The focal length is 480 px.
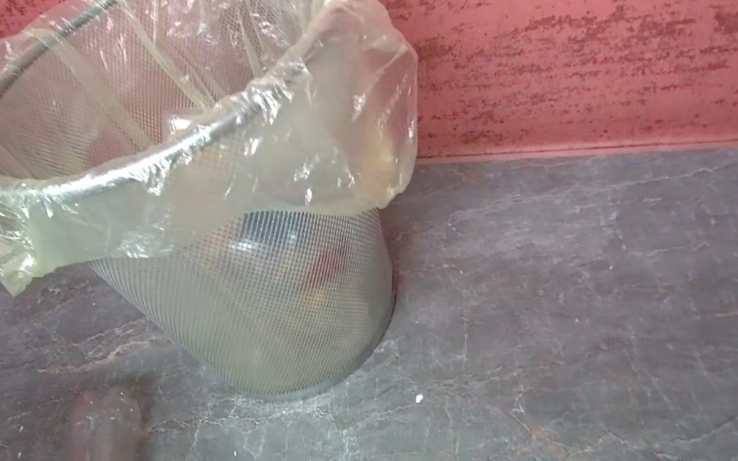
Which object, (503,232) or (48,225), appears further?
(503,232)

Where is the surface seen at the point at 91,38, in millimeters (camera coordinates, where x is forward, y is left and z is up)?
(384, 228, 147)

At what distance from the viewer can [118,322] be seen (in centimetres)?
54.9

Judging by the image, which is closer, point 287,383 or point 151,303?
point 151,303

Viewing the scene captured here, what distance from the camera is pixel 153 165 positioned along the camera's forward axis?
0.216 metres

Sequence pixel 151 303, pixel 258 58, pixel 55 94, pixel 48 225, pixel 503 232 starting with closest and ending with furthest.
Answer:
pixel 48 225 < pixel 151 303 < pixel 55 94 < pixel 258 58 < pixel 503 232

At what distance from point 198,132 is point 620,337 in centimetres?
36.5

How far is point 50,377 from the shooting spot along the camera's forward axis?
52.0 centimetres

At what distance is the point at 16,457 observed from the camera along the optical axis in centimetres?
46.3

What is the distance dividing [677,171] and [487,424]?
0.311 meters

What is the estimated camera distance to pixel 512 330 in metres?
0.433

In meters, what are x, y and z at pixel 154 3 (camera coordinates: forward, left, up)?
(0.399, 0.181, 0.178)

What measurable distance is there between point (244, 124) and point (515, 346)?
30.6 cm

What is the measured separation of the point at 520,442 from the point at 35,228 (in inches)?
13.85

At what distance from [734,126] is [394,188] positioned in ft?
1.381

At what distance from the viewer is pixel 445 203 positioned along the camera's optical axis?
54.7 cm

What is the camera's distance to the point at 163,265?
28.2 centimetres

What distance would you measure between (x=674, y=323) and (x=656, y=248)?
0.240 feet

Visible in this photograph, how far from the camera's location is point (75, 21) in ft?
1.229

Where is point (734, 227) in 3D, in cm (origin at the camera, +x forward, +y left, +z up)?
(44.8, -32.1, 0.1)

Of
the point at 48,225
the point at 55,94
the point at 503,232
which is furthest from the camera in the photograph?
the point at 503,232

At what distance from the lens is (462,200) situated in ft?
1.789

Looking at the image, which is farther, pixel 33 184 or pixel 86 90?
pixel 86 90
